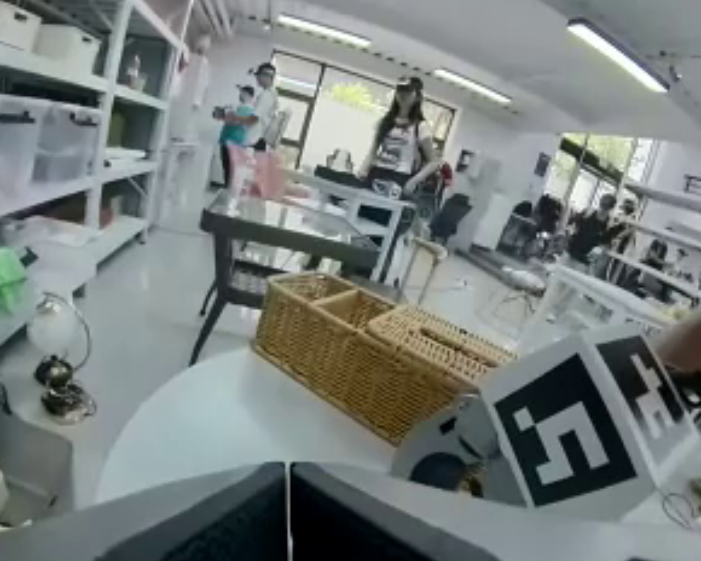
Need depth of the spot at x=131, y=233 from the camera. Estimated at 83.7 in.
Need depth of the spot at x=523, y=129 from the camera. Estimated at 202.6 in.
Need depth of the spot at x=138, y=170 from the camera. Estimated at 77.5 in.
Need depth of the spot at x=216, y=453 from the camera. Estimated at 10.7 in.
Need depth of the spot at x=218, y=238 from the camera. Estimated at 46.2 in.
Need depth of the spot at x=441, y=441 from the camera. Estimated at 8.7 in.
